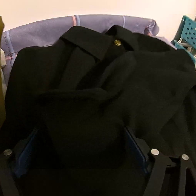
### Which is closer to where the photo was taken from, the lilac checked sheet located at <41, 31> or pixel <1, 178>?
When the lilac checked sheet located at <41, 31> and pixel <1, 178> are compared by distance to the camera, the closer is pixel <1, 178>.

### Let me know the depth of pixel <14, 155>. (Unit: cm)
In this image, the depth of pixel <14, 155> is roughly 6.1 cm.

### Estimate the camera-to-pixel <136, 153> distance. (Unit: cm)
Seen from the camera, pixel <136, 153> lies at a depth of 8.8 cm.

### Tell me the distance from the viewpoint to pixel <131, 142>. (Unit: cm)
The range from the camera to pixel <131, 142> is 10.0 cm.

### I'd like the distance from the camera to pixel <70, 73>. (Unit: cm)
The range from the camera to pixel <70, 73> is 16.0 cm.

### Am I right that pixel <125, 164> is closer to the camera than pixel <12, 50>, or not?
Yes

